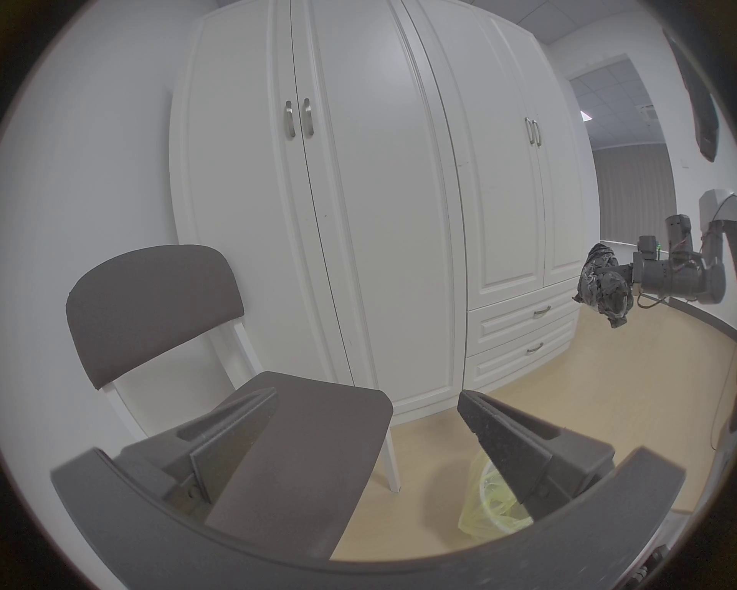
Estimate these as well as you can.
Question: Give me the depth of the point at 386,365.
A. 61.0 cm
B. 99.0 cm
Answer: A

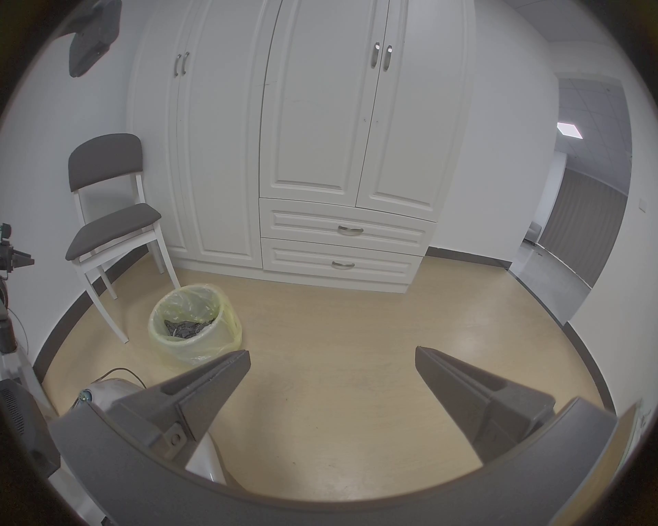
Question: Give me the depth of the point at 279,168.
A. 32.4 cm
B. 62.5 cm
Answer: B

